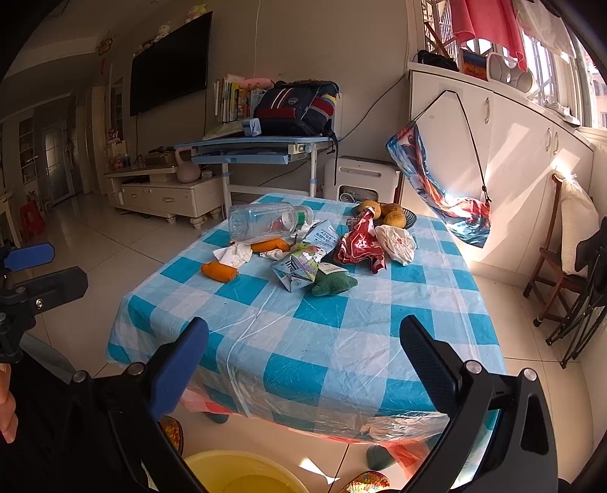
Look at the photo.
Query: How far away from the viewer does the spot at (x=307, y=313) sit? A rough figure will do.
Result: Roughly 26 centimetres.
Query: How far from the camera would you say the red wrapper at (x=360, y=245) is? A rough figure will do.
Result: Roughly 35 centimetres.
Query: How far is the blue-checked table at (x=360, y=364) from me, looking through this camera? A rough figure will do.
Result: Roughly 19 centimetres.
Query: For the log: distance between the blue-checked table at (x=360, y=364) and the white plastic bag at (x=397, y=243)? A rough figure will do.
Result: Roughly 22 centimetres.
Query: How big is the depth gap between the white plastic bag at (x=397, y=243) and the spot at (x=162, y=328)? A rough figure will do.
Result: Roughly 12 centimetres.
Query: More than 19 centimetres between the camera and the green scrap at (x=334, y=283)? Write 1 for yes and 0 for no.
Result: 1
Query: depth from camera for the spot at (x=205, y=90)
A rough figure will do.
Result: Roughly 129 centimetres.
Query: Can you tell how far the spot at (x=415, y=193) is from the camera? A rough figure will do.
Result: Roughly 96 centimetres.
